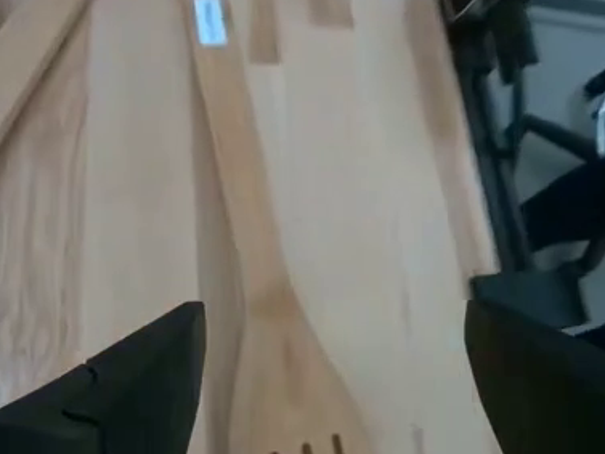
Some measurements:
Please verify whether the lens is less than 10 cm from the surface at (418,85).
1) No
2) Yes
1)
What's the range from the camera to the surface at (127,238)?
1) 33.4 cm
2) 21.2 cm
2)
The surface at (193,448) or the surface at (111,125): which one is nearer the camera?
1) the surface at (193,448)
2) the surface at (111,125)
1)
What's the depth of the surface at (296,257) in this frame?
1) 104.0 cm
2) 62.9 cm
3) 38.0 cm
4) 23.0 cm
4)
